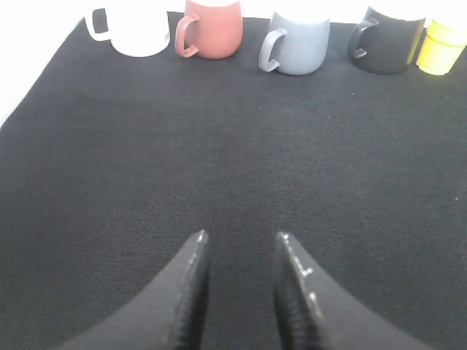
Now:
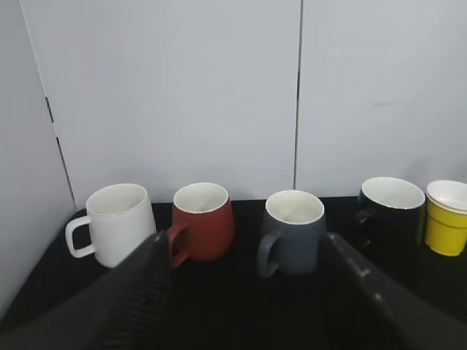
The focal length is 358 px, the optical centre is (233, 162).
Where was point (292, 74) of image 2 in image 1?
out of view
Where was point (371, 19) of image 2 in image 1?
out of view
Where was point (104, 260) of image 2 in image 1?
[120, 48]
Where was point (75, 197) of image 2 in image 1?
out of view
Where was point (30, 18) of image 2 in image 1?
out of view
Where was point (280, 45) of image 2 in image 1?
out of view
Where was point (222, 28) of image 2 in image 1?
out of view
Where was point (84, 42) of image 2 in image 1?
out of view
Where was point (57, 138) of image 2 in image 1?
out of view
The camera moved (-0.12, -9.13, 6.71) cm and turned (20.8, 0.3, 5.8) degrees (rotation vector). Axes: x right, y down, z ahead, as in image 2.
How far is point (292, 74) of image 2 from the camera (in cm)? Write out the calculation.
Match in image 1: out of view, so can't triangulate
Estimated depth ≈ 59.2 cm
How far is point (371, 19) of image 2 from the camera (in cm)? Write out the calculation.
Match in image 1: out of view, so can't triangulate
Estimated depth ≈ 56.5 cm
